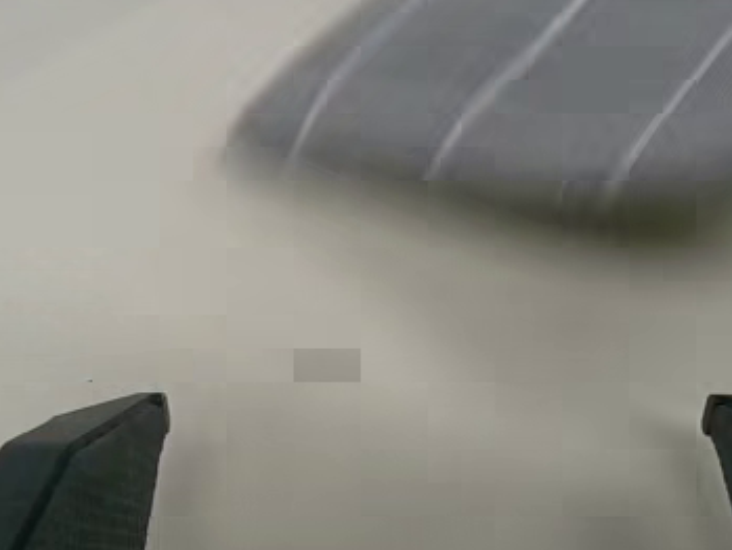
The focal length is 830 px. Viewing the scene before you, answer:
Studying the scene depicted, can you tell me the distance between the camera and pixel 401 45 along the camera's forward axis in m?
0.20

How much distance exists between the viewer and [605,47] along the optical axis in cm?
18.0

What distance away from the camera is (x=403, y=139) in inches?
6.58

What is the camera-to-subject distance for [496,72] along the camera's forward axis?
0.593 feet

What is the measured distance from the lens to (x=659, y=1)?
18.9 centimetres

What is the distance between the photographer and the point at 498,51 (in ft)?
0.62

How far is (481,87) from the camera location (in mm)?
177

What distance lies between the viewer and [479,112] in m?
0.17

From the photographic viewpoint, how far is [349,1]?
8.71 inches
